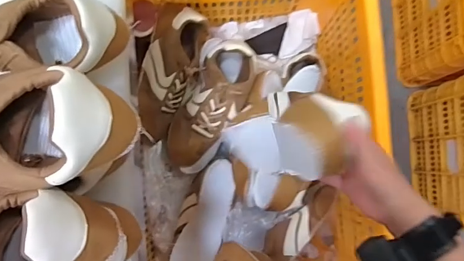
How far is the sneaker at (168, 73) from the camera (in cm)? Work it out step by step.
Edge pixels: (188, 6), (145, 136)
True size parallel to the image plane ~ 25.8 cm
Size in pixels = sqrt((188 - 145)**2 + (136 - 6)**2) = 137 px
Focal length ~ 380 px
Depth = focal length * true size / size in pixels = 380 * 25.8 / 137 = 71.6 cm
